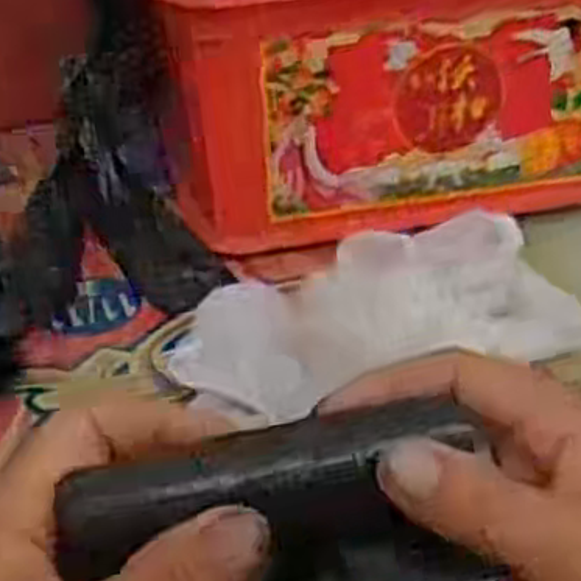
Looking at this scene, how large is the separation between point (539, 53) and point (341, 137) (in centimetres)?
11.8

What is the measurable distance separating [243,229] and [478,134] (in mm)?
147

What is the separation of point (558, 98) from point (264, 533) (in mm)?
425

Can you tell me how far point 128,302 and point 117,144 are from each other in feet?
0.356

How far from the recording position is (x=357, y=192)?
0.613 m

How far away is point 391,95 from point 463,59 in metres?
0.043

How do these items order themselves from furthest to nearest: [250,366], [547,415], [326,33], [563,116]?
[563,116] > [326,33] > [250,366] > [547,415]

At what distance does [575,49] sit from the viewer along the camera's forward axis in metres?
0.592

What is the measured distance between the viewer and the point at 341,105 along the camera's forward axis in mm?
583

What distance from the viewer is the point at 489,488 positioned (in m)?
0.259

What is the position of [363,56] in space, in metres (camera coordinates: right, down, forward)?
(0.039, -0.123, 0.573)

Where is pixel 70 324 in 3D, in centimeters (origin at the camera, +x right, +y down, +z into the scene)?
(-11.8, 1.9, 56.8)

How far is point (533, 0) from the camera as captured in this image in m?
0.571

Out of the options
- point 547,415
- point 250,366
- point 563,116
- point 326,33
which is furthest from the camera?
point 563,116

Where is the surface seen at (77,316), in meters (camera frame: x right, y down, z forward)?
(-0.115, 0.015, 0.573)

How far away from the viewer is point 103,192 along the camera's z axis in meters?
0.640

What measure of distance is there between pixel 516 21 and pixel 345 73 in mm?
96

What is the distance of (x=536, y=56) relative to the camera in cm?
59.2

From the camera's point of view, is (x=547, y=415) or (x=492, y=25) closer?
(x=547, y=415)

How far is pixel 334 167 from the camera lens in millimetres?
601

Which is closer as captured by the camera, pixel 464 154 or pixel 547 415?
pixel 547 415

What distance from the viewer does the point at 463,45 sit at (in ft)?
1.904

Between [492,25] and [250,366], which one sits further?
[492,25]
